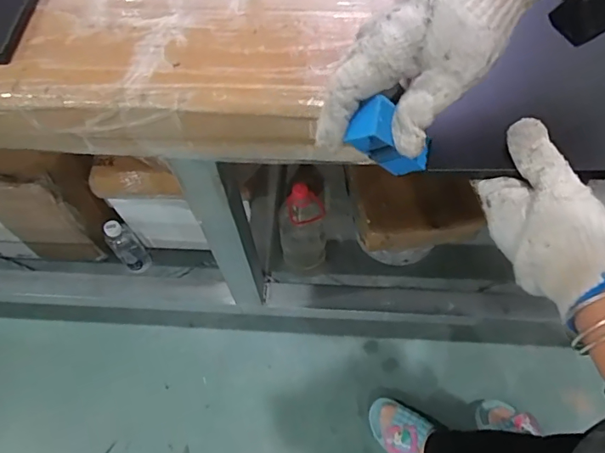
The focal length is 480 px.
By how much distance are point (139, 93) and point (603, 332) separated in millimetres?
373

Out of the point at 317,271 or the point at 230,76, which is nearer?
the point at 230,76

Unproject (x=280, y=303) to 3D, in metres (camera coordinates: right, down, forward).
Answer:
(-0.040, 0.141, 0.887)

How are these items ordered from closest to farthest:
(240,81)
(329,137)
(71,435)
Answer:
(329,137) → (240,81) → (71,435)

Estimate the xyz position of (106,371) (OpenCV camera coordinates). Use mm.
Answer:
(-437, 325, 1080)

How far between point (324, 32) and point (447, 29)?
0.189m

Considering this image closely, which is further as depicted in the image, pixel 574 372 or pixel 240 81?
pixel 574 372

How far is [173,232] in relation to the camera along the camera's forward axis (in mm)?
1158

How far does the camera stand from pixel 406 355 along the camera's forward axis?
1089mm

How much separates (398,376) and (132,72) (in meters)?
0.874

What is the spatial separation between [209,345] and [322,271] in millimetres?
321

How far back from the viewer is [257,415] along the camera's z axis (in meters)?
1.017

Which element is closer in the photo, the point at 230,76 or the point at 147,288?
the point at 230,76

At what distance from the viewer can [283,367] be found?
1.075 meters

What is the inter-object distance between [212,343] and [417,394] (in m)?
0.466

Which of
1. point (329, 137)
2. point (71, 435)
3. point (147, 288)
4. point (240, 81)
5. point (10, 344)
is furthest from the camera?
point (10, 344)

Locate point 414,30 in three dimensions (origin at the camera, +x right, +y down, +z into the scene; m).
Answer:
(0.062, -0.108, 0.268)

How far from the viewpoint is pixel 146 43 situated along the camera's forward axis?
430 mm

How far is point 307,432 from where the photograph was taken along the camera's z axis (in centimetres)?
100.4

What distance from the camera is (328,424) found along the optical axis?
1015 mm

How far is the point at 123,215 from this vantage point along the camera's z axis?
1109 mm

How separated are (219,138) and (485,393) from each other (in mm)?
865

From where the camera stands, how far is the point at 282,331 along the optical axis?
3.673 feet
